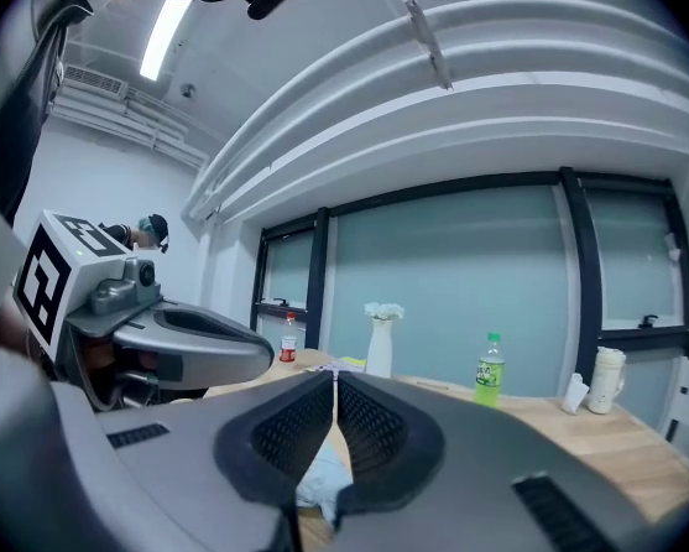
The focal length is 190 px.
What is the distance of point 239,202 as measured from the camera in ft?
5.567

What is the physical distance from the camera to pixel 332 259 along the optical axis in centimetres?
140.5

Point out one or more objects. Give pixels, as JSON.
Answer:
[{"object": "umbrella", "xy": [317, 479]}]

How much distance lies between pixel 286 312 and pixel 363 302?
2.285 feet

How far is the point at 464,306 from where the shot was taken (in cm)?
89.8

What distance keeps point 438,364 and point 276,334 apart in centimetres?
131.4

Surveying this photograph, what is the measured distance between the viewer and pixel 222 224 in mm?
2045

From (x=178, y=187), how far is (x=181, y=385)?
113.74 inches

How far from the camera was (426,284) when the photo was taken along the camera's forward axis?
1028 millimetres

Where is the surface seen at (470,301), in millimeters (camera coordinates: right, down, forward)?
(670, 129, 885)

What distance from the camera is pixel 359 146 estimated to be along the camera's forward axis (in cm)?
102.8

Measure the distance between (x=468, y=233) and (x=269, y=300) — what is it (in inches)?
67.84

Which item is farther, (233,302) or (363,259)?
(233,302)

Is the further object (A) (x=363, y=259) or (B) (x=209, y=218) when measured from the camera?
(B) (x=209, y=218)

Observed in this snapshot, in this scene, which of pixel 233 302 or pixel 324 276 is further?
pixel 233 302

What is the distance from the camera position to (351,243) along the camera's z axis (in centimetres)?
135.2

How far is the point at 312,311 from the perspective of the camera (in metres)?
1.319

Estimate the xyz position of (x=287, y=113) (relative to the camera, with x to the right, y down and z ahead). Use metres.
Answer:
(-0.319, -0.944, 0.866)
